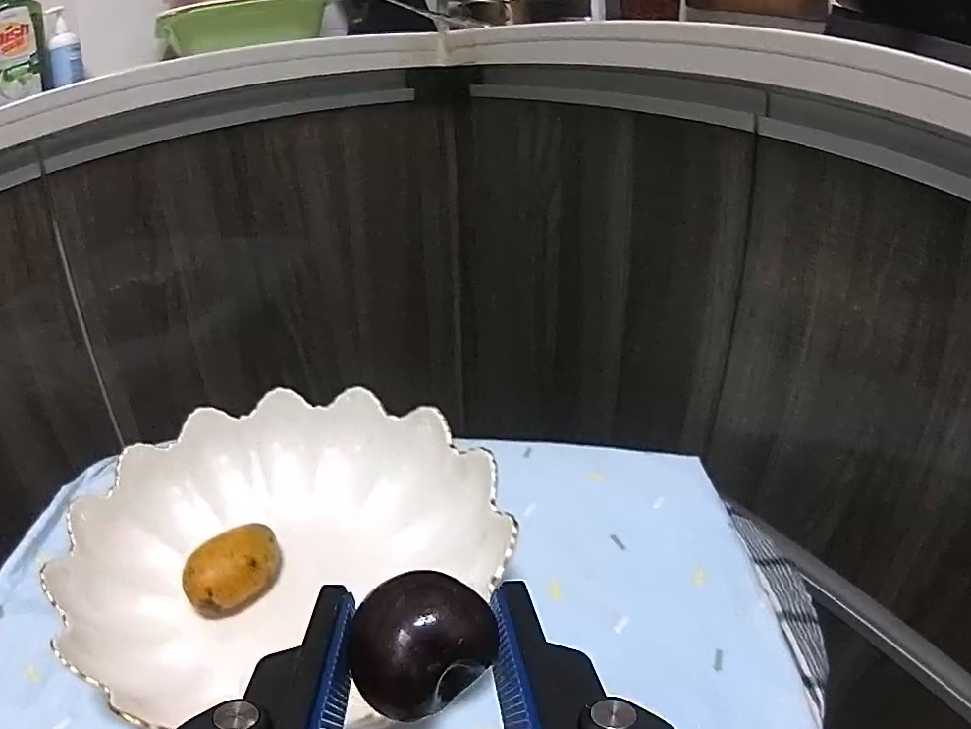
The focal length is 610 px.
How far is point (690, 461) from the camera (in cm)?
45.5
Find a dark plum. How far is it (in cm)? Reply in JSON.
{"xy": [424, 636], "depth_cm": 10.3}
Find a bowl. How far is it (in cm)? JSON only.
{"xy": [283, 16], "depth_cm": 69.0}
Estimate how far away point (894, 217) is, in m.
0.27
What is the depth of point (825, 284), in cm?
33.4
